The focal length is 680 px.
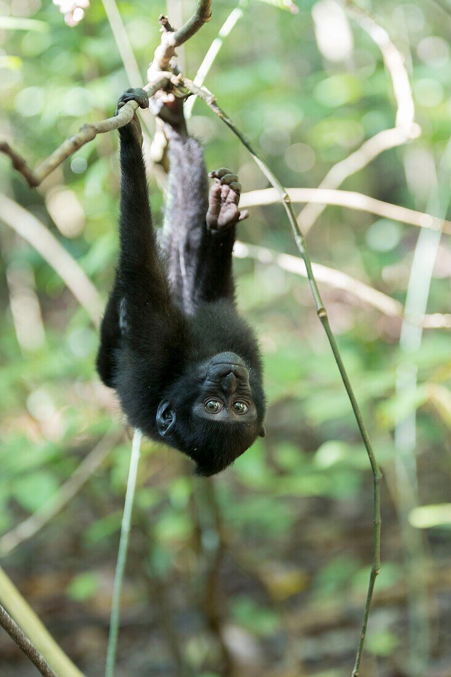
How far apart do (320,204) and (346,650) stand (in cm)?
440

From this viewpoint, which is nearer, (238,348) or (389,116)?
(238,348)

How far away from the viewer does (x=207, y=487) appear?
507cm

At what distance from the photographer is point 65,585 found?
22.9ft

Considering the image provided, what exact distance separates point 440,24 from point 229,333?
5959mm

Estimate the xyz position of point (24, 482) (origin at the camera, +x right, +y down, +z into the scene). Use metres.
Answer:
(-1.34, 0.96, 4.50)

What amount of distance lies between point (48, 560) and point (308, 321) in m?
4.28

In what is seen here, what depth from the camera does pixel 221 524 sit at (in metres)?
5.38

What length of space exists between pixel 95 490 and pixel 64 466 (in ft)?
2.28

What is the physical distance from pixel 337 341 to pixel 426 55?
5.08 meters

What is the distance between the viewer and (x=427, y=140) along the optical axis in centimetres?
536

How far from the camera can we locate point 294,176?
987cm

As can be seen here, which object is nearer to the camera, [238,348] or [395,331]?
[238,348]

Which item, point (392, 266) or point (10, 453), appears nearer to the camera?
point (10, 453)

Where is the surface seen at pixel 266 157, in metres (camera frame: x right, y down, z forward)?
(0.55, -2.42, 9.03)

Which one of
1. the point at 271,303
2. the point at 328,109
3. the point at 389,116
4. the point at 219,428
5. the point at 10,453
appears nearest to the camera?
the point at 219,428

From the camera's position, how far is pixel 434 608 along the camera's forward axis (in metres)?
6.51

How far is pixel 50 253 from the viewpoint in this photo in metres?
5.38

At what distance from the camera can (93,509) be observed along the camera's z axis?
709 centimetres

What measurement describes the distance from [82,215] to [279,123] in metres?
2.23

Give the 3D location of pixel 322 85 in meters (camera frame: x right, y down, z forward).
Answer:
(0.76, -2.00, 5.34)

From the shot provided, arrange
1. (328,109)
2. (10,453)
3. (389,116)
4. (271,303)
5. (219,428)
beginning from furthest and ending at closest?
(271,303)
(389,116)
(328,109)
(10,453)
(219,428)

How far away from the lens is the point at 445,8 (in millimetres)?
3326
